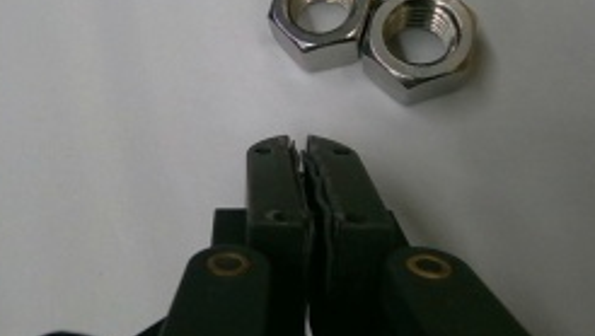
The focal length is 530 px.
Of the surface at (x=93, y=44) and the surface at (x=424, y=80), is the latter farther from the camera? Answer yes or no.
no

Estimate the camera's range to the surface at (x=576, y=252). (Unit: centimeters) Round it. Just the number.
11

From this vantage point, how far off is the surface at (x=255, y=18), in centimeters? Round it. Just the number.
12

